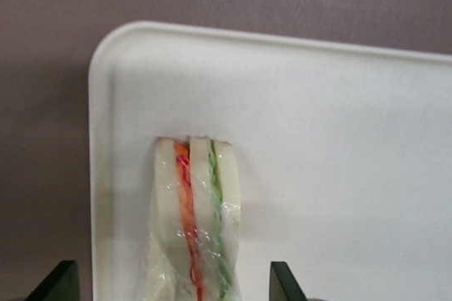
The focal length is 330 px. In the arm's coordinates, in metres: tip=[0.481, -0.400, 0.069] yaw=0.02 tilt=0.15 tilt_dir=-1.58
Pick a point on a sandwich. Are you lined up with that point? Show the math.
Sandwich: pixel (194, 246)
Spot straight below the gripper: (179, 243)
Gap right in the picture ≈ 0.009 m
Gap up in the picture ≈ -0.002 m
Picture right, in the arm's axes = (cos(yaw), sin(yaw)) = (cos(0.02), sin(0.02)) = (1.000, 0.020)
Picture up, in the arm's axes = (-sin(yaw), cos(yaw)) = (-0.020, 1.000)
Move = gap right × picture right + gap up × picture up = 0.009 × (1.000, 0.020) + (-0.002) × (-0.020, 1.000) = (0.009, -0.002) m
Target = tip + move = (0.481, -0.400) + (0.009, -0.002) = (0.490, -0.402) m
Distance to move = √(0.009² + (-0.002)²) = 0.009 m
Lined up (within 0.02 m)? 0.009 < 0.02, so yes
